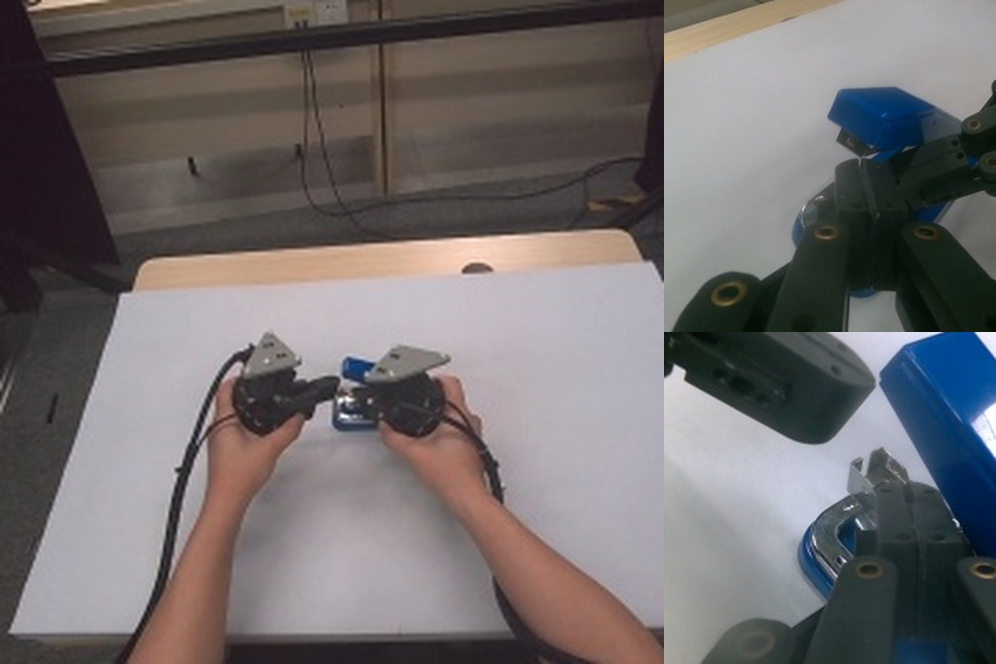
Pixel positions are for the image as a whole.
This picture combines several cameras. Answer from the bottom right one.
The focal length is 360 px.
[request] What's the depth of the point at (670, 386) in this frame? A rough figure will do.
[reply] 0.21 metres
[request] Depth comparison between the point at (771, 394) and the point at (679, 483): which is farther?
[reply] the point at (679, 483)
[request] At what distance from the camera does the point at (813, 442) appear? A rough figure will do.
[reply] 0.10 metres
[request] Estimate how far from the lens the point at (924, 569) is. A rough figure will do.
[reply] 0.07 metres
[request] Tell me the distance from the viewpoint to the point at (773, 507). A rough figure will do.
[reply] 0.16 metres
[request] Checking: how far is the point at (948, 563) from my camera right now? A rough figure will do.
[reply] 0.07 metres
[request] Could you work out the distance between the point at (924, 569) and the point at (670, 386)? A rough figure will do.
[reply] 0.19 metres
